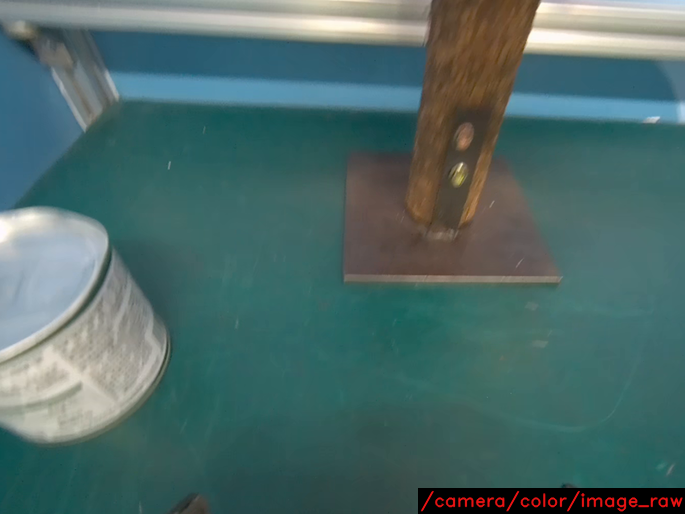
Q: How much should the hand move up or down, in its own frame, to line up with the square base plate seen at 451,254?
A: 11 millimeters up.
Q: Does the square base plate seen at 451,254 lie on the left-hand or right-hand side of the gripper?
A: Right.
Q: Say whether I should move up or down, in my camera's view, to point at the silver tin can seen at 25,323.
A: Up.
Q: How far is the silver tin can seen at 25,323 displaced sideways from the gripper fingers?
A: 126 millimeters to the left.
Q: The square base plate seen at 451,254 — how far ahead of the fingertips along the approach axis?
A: Roughly 152 millimeters.
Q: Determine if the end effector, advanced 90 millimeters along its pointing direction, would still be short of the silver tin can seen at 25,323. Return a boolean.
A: False
